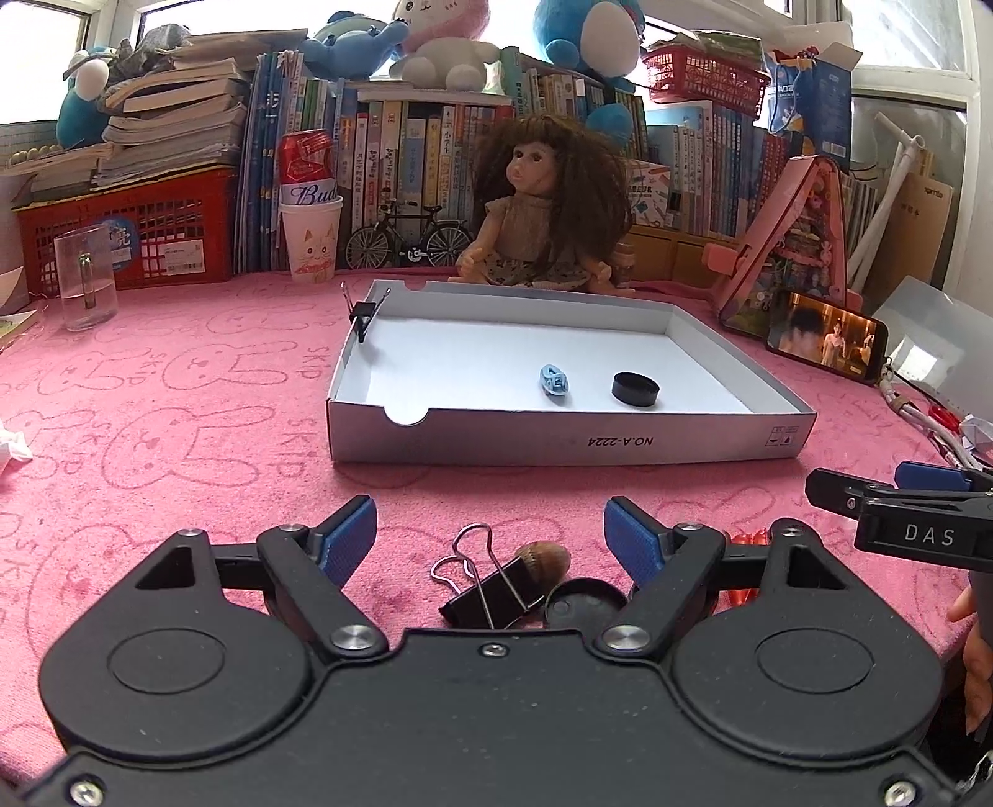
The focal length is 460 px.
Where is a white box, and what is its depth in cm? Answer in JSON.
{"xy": [439, 385], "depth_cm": 30.3}
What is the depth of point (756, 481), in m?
0.24
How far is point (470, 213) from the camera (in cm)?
60.1
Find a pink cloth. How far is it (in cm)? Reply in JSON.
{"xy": [180, 413], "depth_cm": 24.0}
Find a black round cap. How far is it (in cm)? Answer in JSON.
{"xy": [636, 390], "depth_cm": 30.9}
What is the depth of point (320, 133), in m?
0.43
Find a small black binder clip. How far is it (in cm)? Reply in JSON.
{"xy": [494, 603], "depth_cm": 14.7}
